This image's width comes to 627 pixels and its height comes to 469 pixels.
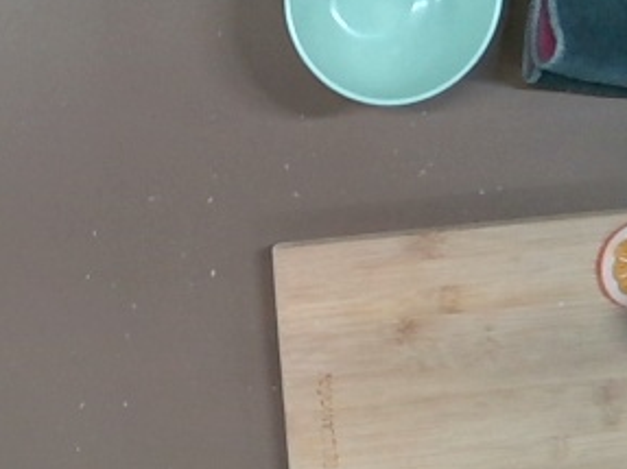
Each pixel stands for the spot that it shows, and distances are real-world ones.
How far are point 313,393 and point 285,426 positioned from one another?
3.4 centimetres

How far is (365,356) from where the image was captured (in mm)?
560

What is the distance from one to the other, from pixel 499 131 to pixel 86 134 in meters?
0.260

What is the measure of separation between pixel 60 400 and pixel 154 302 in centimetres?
9.5

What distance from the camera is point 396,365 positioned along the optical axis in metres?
0.564

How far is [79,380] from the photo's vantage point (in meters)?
0.552

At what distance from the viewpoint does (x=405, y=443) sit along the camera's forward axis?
578 millimetres

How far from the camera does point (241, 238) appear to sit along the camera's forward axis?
547mm

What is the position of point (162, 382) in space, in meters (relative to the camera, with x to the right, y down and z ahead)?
(-0.101, 0.100, 0.560)

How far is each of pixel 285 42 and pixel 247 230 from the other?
0.120 metres

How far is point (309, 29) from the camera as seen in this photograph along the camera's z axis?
501 mm

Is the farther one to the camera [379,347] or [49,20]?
[379,347]

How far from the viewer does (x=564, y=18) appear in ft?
1.693

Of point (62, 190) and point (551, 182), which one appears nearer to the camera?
point (62, 190)

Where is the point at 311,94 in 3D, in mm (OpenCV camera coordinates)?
(-3, -87, 534)

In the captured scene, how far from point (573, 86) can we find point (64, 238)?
13.01 inches

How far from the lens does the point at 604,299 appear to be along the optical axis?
57.4 centimetres

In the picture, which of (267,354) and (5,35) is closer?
(5,35)

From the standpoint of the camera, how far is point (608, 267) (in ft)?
1.859

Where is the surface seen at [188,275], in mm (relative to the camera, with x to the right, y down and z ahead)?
(-82, 27, 547)

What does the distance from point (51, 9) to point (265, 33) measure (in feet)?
0.434
